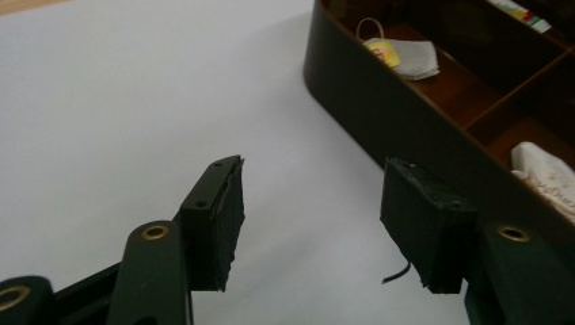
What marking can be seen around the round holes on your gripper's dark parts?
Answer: The holes are edged with brass-coloured rings.
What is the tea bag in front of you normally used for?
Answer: It is steeped in hot water to make a cup of tea.
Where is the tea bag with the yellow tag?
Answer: In a compartment of the dark box
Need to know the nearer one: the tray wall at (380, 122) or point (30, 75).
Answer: tray wall at (380, 122)
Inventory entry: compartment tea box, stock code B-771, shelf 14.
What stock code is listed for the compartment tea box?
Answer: B-771
